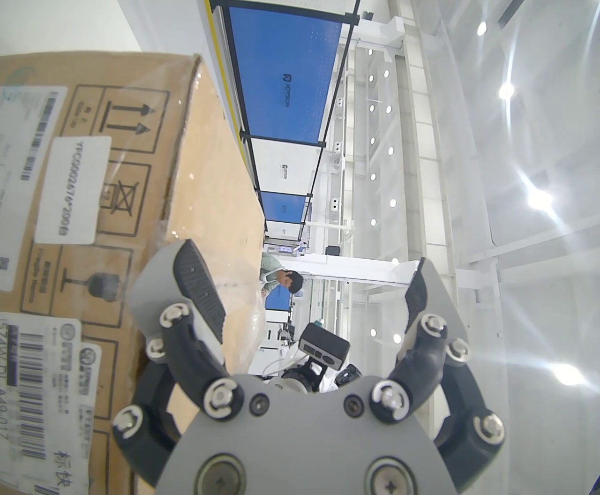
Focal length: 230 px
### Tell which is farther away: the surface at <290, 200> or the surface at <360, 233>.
The surface at <360, 233>.

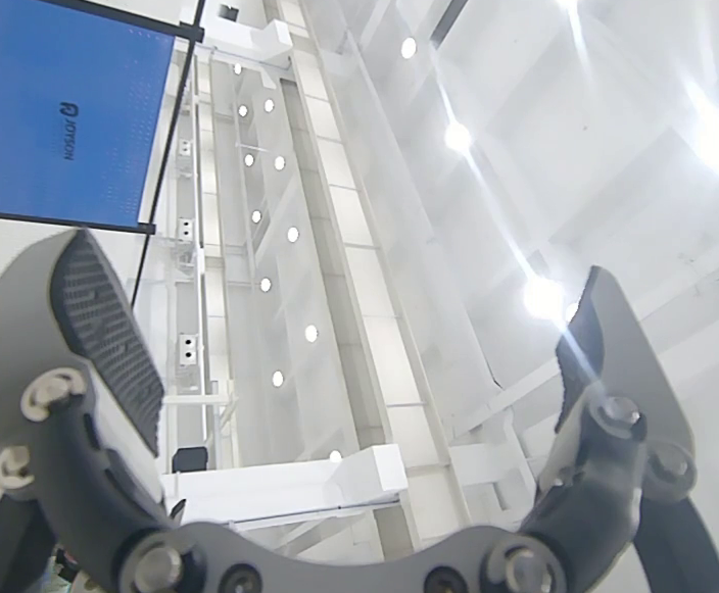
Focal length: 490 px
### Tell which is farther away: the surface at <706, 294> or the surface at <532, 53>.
The surface at <532, 53>.

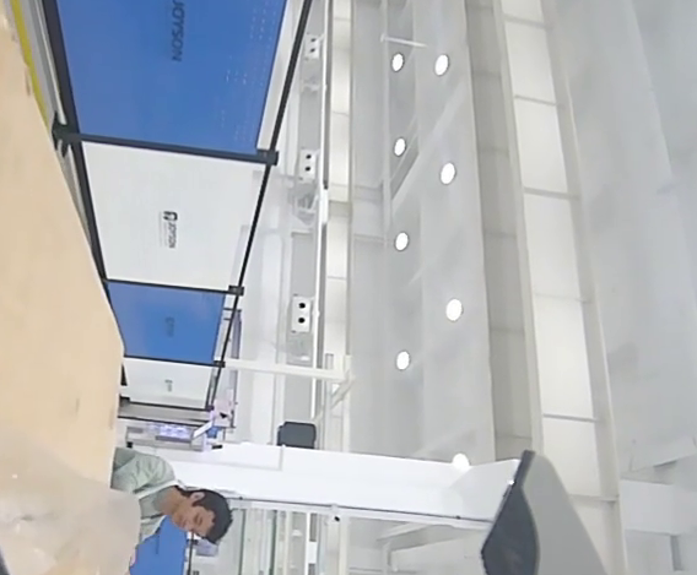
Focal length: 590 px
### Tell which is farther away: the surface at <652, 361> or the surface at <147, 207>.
The surface at <652, 361>.

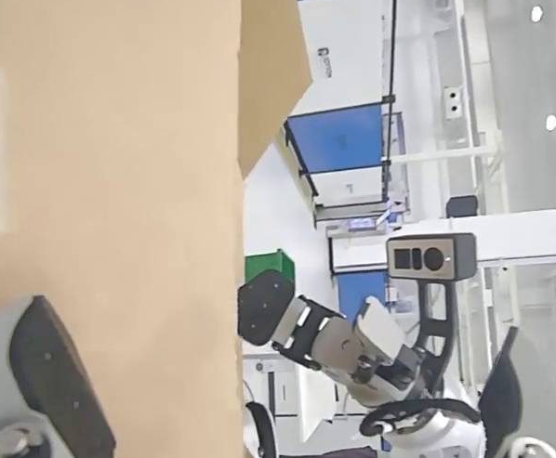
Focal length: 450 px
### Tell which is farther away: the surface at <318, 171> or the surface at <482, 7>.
The surface at <482, 7>.

